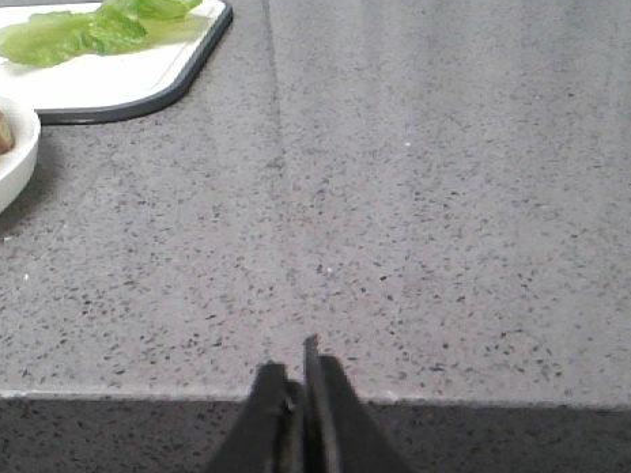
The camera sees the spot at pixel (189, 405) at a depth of 0.198 meters.
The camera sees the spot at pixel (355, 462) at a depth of 0.081 meters.
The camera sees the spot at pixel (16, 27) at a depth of 0.433 meters.
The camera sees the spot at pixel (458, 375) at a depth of 0.198 meters.
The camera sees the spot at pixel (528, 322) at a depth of 0.216 meters.
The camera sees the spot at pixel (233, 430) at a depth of 0.089 meters.
